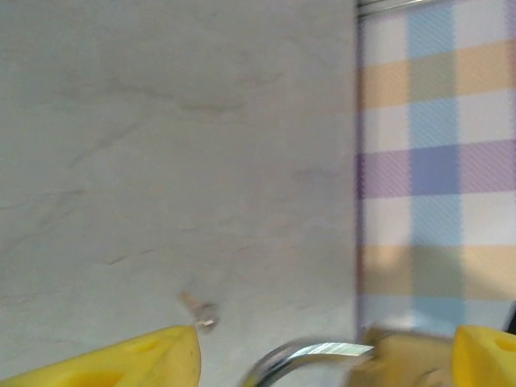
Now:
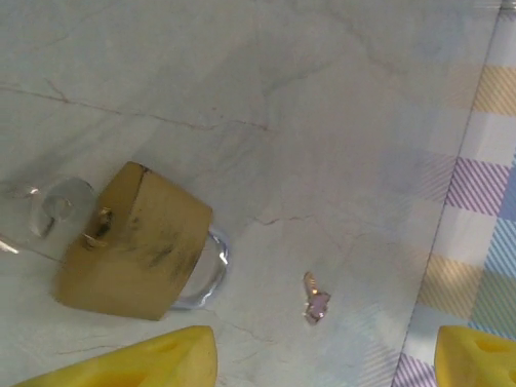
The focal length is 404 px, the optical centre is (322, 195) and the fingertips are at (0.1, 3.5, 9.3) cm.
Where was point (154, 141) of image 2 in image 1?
out of view
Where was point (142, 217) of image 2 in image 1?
out of view
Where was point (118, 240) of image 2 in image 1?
out of view
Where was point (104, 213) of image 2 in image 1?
out of view
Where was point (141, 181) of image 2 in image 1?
out of view
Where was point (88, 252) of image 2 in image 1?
out of view
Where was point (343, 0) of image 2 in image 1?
[132, 75]
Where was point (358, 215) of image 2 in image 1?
[229, 232]
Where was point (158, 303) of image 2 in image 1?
out of view
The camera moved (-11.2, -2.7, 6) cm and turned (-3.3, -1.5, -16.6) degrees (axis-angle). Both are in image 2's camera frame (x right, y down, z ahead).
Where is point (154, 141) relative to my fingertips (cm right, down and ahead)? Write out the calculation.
Same point in image 1: out of view, so can't triangulate
Estimated depth ≈ 14.6 cm
Right of the camera = (x - centre x) × depth / focal length = (154 - 322) × 14.6 / 404 = -6.1 cm
Down from the camera = (y - centre y) × depth / focal length = (141 - 195) × 14.6 / 404 = -2.0 cm
From the fingertips = (right, down, depth) - fingertips = (-6.1, -2.0, 14.6) - (0.1, 3.5, 9.3) = (-6.2, -5.5, 5.3) cm
If I closed now, would that point be between the fingertips? no
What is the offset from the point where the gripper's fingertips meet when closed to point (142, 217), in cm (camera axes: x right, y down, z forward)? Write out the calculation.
Same point in image 1: out of view, so can't triangulate
Estimated depth ≈ 12.7 cm
Right of the camera = (x - centre x) × depth / focal length = (142 - 322) × 12.7 / 404 = -5.7 cm
Down from the camera = (y - centre y) × depth / focal length = (217 - 195) × 12.7 / 404 = 0.7 cm
From the fingertips = (right, down, depth) - fingertips = (-5.7, 0.7, 12.7) - (0.1, 3.5, 9.3) = (-5.8, -2.8, 3.4) cm
If I closed now, would that point be between the fingertips? no
